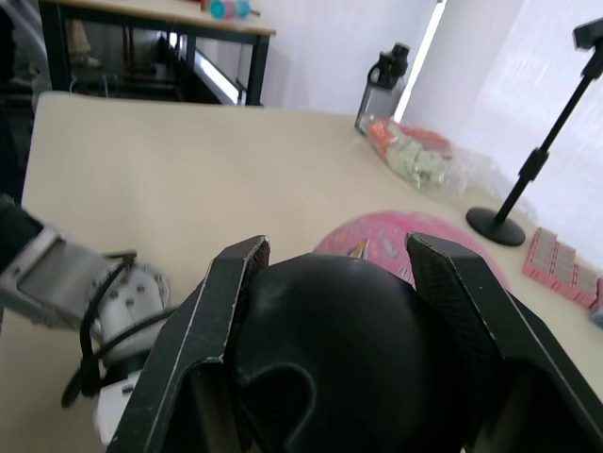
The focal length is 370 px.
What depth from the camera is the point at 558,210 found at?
708mm

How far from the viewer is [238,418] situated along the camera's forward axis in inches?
2.47

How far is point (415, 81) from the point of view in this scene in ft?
3.348

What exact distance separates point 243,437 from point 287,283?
0.093 ft

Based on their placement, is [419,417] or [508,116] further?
[508,116]

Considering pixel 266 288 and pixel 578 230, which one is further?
pixel 578 230

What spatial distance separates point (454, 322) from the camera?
0.226 ft

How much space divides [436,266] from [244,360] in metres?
0.043

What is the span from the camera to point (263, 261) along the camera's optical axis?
3.58 inches

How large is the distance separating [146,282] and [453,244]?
25.6cm

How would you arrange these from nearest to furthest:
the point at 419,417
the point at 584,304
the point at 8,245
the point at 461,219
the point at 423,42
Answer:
1. the point at 419,417
2. the point at 8,245
3. the point at 584,304
4. the point at 461,219
5. the point at 423,42

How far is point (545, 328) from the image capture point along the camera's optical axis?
61mm

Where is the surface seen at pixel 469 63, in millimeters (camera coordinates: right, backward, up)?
(404, -873, 384)

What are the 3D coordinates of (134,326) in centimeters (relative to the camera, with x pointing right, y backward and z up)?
(-10.6, -23.1, -6.5)

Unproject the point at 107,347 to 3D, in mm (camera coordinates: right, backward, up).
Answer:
(-121, -226, -77)

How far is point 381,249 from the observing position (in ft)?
0.813

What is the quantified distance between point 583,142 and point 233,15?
1.438m

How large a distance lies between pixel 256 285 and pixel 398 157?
2.324 ft

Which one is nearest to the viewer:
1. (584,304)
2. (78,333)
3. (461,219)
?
(78,333)

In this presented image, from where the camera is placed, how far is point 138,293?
0.894ft

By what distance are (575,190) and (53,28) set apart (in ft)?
5.064

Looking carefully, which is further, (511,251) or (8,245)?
(511,251)

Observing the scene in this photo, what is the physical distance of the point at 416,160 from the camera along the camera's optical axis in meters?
0.719
